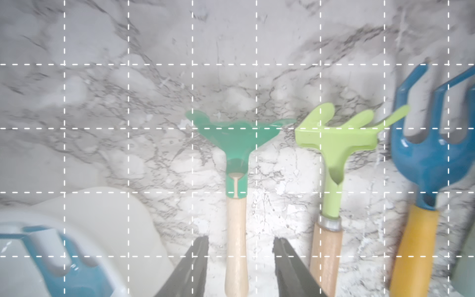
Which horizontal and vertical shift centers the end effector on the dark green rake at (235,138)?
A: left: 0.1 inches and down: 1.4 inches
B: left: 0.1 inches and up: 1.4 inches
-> B: left: 0.1 inches and up: 1.4 inches
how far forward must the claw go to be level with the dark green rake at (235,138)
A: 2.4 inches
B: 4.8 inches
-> A: 2.4 inches
